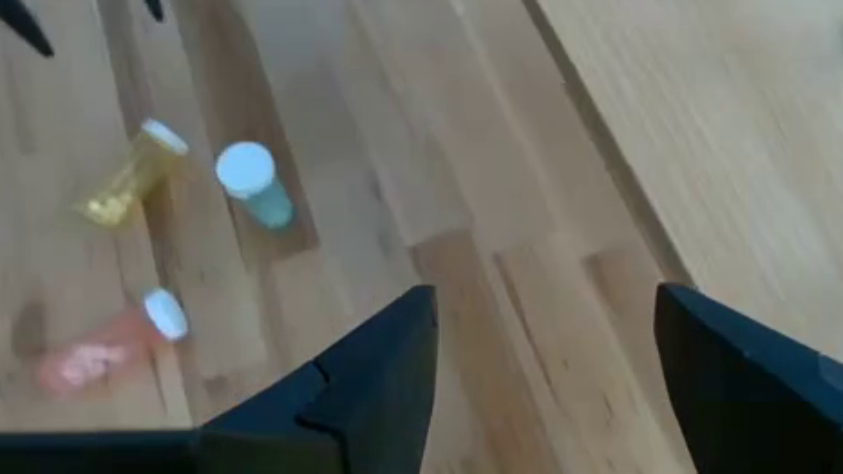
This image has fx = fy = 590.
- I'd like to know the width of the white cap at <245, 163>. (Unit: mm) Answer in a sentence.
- The real-world width of the white cap at <245, 163> is close to 25 millimeters.
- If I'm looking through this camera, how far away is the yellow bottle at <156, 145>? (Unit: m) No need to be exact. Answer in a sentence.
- The yellow bottle at <156, 145> has a depth from the camera of 0.33 meters.
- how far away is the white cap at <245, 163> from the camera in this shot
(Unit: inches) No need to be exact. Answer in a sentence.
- The white cap at <245, 163> lies at roughly 11 inches from the camera.
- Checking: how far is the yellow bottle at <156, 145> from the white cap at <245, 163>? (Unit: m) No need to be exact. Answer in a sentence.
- distance from the yellow bottle at <156, 145> to the white cap at <245, 163> is roughly 0.08 meters
